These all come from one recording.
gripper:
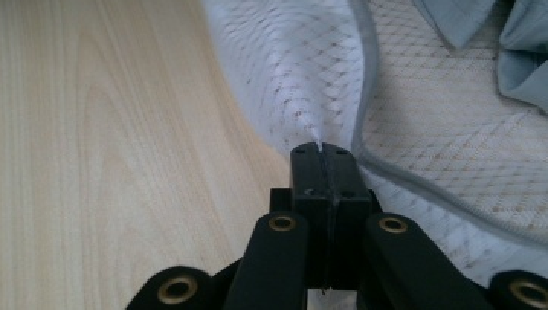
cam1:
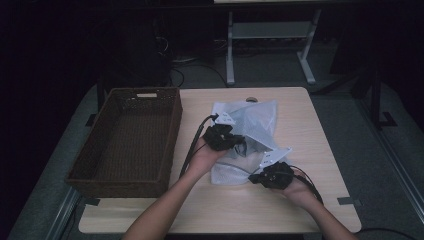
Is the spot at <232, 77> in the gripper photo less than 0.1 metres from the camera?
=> nope
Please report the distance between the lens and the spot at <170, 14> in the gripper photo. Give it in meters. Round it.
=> 0.19 metres
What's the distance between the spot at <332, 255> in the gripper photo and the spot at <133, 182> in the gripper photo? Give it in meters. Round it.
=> 0.10 metres
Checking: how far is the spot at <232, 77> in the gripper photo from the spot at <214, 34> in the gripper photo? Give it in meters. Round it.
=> 0.03 metres
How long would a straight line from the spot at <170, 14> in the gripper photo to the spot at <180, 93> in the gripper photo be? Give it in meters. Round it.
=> 0.06 metres
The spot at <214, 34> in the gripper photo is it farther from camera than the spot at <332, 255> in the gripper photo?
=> yep
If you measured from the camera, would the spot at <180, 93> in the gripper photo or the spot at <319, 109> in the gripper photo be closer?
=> the spot at <319, 109> in the gripper photo
